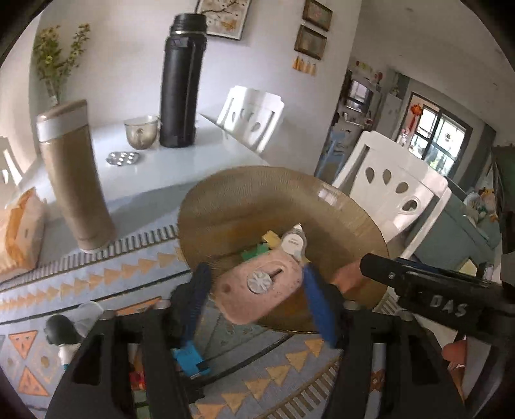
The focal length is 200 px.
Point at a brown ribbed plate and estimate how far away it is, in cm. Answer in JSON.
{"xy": [244, 200], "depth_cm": 31.7}
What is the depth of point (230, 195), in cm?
29.8
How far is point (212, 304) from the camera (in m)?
0.205
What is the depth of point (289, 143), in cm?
137.0
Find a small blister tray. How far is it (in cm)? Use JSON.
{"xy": [123, 158], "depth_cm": 41.0}
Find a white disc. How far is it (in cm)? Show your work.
Position in the image: (261, 286)
Opposite edges: (249, 289), (269, 275)
Span in pixels = √((269 − 249)² + (289 − 275)²) = 24 px
Actual span ≈ 1.4 cm
Depth = focal length × actual span ÷ span in pixels = 200 × 1.4 ÷ 24 = 11.7 cm
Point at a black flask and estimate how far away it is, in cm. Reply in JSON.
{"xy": [182, 86], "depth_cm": 38.6}
